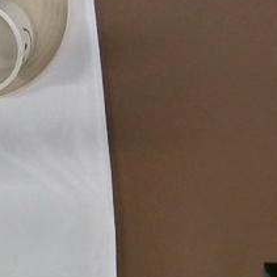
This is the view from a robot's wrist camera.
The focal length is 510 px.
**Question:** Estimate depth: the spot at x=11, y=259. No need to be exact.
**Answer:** Approx. 688 mm

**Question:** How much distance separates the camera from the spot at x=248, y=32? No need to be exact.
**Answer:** Approx. 573 mm

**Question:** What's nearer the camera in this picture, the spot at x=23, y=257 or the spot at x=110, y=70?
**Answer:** The spot at x=110, y=70

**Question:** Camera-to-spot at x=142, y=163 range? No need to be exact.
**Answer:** Approx. 636 mm

